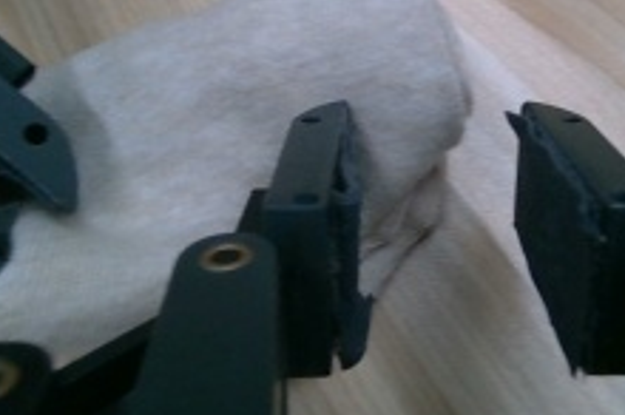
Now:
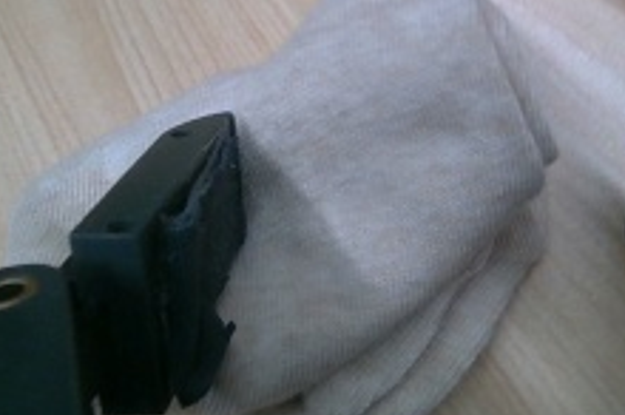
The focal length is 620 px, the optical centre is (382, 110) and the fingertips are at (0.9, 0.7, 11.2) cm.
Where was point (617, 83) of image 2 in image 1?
[500, 68]
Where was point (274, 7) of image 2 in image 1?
out of view
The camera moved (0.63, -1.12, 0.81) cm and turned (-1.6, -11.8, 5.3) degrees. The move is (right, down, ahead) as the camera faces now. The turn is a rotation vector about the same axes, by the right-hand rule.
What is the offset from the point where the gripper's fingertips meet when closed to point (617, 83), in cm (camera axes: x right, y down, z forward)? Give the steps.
Same point in image 1: (500, 68)
Lens distortion: small
With the camera's turn undone = (500, 68) rotated by (1.6, 11.8, -5.3) degrees = (634, 30)
Parallax in y = 30 - 83 = -53 px
Pixels from centre = 30 - 110 = -80 px
Depth = (focal length × move down - pixels from centre × move ahead) / parallax = (620 × (-1.12) - (-80) × 0.81) / (-53) = (-694.4 - (-64.8)) / (-53) = -629.6 / (-53) = 11.9 cm
Right of the camera = (x - centre x) × depth / focal length = (617 - 382) × 11.9 / 620 = 4.5 cm
Down from the camera = (y - centre y) × depth / focal length = (83 - 110) × 11.9 / 620 = -0.5 cm
Offset = (right, down, depth) - fingertips = (4.5, -0.5, 11.9) - (0.9, 0.7, 11.2) = (3.6, -1.2, 0.7) cm
Between the fingers? maybe
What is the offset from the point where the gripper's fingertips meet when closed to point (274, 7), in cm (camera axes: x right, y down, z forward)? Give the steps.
Same point in image 1: out of view, so can't triangulate
Depth ≈ 14.5 cm
Right of the camera = (x - centre x) × depth / focal length = (274 - 382) × 14.5 / 620 = -2.5 cm
Down from the camera = (y - centre y) × depth / focal length = (7 - 110) × 14.5 / 620 = -2.4 cm
Offset = (right, down, depth) - fingertips = (-2.5, -2.4, 14.5) - (0.9, 0.7, 11.2) = (-3.4, -3.1, 3.3) cm
Between the fingers? no
